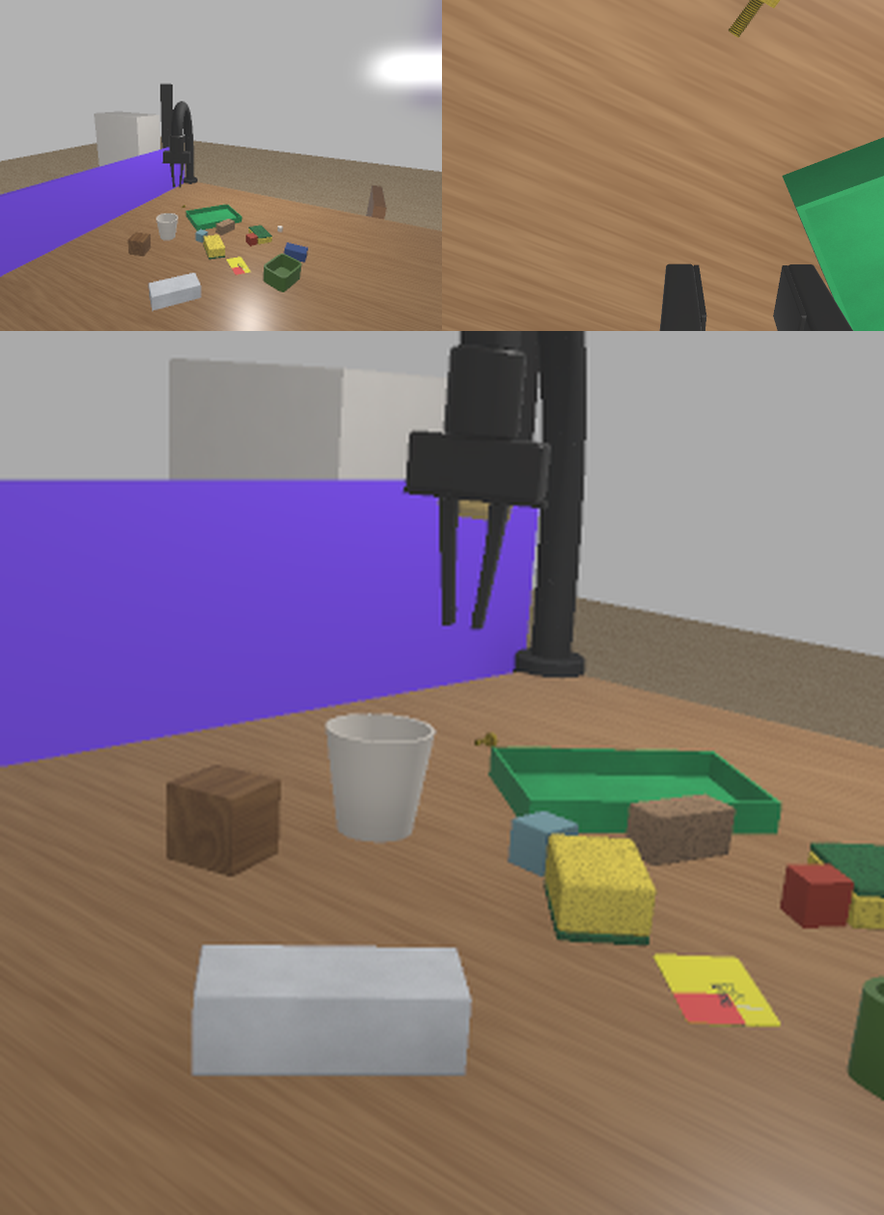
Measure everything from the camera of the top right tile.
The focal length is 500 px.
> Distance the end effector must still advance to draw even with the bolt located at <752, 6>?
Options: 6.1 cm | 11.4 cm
11.4 cm
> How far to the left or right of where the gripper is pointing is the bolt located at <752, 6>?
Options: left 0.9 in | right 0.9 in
right 0.9 in
